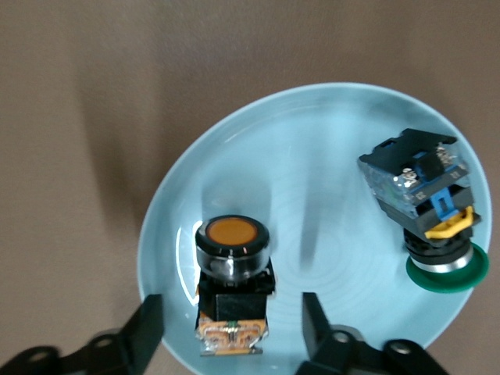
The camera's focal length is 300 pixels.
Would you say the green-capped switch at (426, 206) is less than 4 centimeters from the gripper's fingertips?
nope
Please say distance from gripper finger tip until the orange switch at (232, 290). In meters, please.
Looks like 0.034 meters.
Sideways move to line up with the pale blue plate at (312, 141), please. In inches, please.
Best guess: 1.6 inches to the right.
